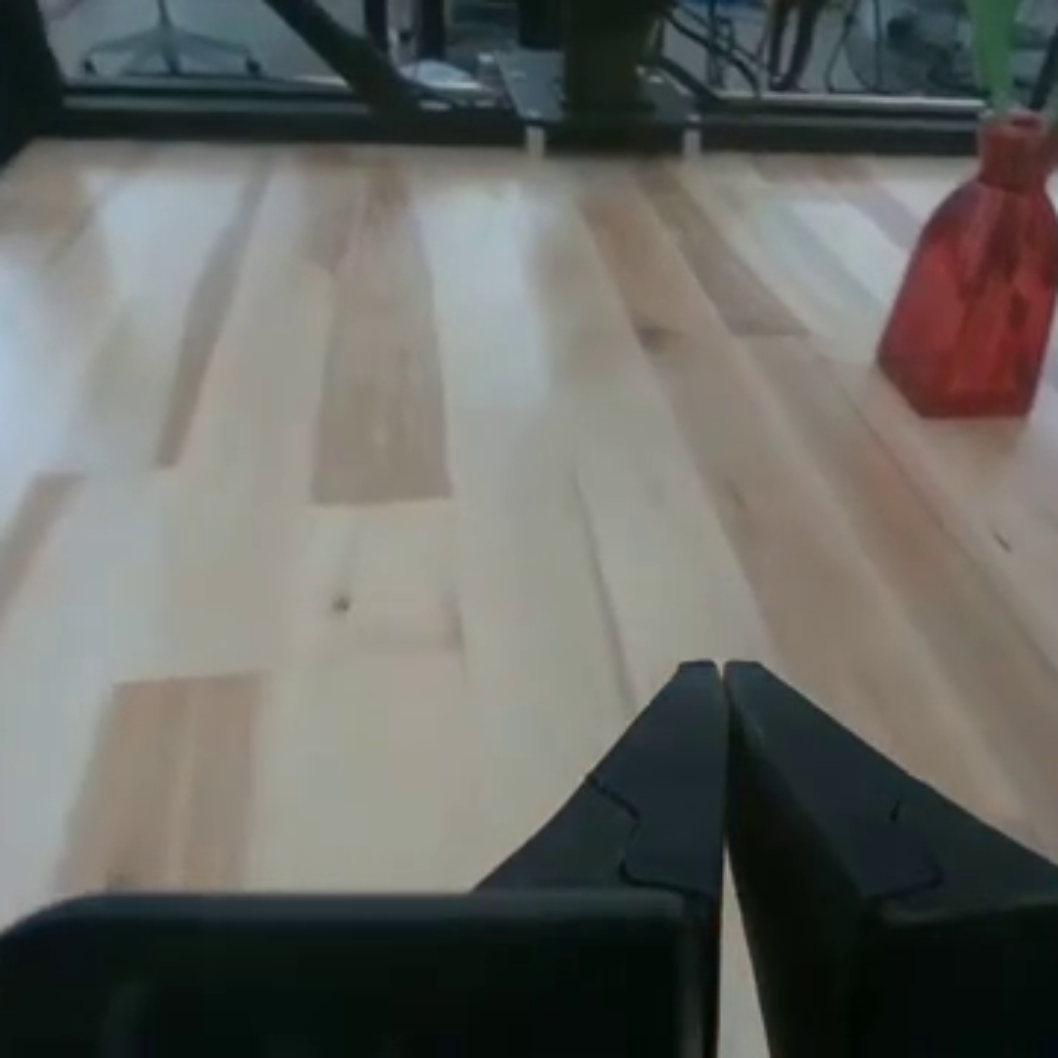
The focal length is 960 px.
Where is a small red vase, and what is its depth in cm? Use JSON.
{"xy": [974, 304], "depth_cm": 36.8}
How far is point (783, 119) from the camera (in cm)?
68.2
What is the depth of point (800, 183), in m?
0.623
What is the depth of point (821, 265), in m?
0.512
